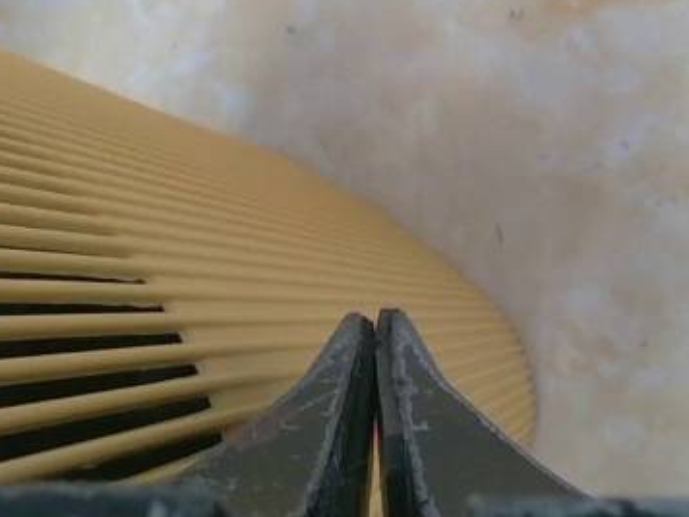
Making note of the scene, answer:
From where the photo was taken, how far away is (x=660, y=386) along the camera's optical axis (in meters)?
0.290

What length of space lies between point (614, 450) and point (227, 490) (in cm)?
24.9

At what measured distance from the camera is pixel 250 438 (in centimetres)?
9.1

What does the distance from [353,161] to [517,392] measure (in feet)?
0.381

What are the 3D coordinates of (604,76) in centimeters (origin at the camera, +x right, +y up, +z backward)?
(9.6, 6.7, -29.9)

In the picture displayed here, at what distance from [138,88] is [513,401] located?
233mm

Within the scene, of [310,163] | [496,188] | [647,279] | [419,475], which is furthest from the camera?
[310,163]

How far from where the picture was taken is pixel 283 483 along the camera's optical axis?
7.8cm

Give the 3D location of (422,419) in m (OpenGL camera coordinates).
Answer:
(0.009, -0.018, -0.095)

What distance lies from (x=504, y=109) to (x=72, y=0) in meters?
0.237

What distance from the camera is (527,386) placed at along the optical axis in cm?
30.6

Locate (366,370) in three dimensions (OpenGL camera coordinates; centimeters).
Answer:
(0.3, -1.5, -11.7)

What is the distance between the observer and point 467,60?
324mm

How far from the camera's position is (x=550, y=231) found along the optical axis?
0.308m

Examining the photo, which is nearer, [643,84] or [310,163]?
[643,84]

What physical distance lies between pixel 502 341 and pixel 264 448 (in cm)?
22.3

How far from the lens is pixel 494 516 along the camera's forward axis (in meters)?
0.033

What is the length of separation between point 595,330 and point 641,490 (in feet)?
0.190

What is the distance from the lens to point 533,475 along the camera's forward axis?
8.0cm

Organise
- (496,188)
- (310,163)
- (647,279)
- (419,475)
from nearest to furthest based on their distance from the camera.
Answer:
(419,475)
(647,279)
(496,188)
(310,163)

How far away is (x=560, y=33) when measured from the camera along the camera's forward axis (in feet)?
1.008
